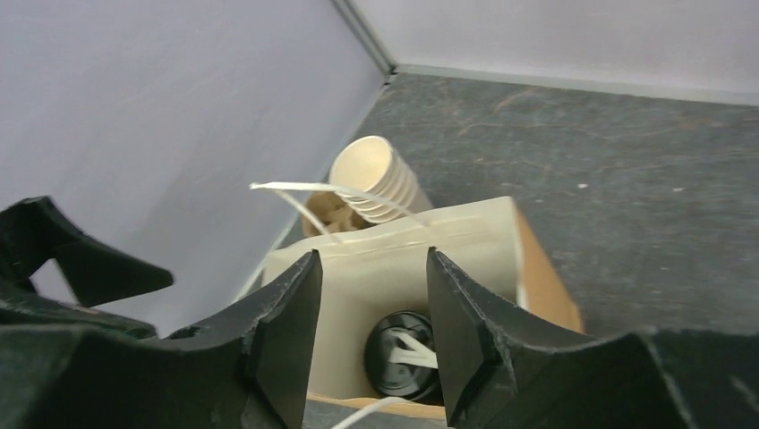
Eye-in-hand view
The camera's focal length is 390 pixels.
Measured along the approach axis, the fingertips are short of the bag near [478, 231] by 8 cm.
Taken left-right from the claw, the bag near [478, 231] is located 7 cm to the right.
